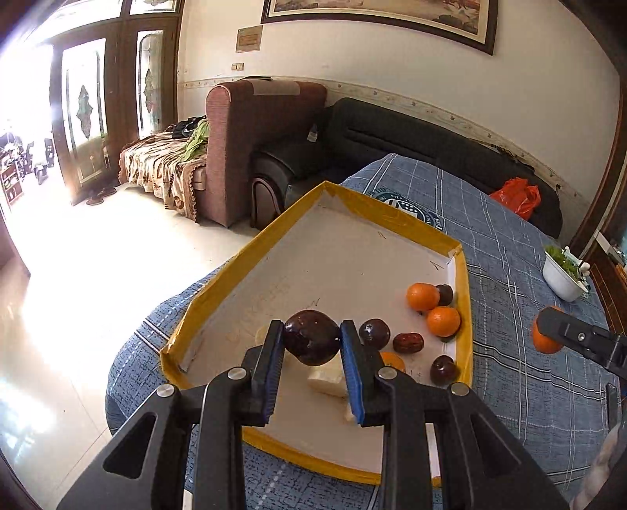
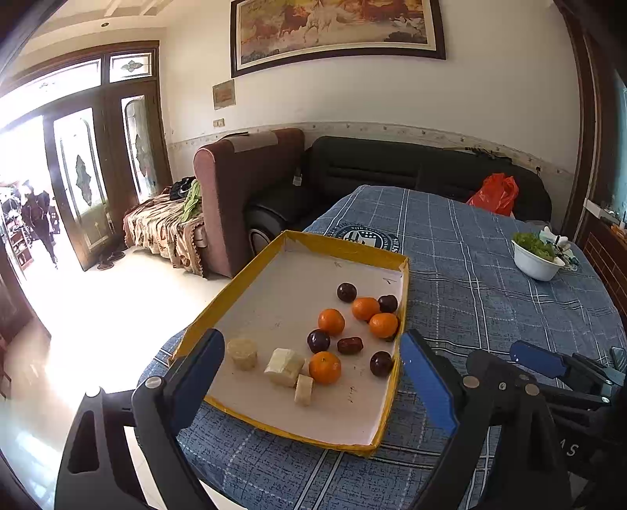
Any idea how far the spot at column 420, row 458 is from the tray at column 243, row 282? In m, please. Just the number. 0.32
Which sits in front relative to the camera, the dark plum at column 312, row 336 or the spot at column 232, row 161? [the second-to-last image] dark plum at column 312, row 336
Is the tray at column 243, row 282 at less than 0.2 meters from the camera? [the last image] Nope.
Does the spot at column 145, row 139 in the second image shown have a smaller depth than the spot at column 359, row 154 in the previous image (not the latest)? Nope.
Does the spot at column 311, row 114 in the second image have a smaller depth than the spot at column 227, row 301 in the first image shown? Nope.
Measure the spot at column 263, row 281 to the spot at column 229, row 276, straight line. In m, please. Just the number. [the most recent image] 1.31
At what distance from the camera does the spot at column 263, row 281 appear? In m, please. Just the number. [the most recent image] 0.37
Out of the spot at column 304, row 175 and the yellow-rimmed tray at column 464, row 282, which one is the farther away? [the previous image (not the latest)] spot at column 304, row 175
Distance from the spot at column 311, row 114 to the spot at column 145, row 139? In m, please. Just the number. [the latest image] 2.18
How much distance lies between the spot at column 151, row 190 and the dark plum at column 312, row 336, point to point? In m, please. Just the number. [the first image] 2.12
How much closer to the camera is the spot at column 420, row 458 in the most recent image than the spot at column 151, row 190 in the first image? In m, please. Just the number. 1.45
